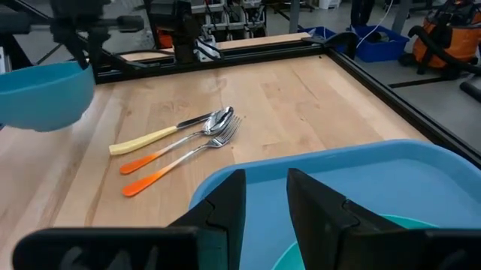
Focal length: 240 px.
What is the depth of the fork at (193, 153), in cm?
36.0
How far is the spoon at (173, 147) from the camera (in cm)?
36.7
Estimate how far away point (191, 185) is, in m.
0.326
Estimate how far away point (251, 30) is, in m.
1.979
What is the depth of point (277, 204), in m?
0.292
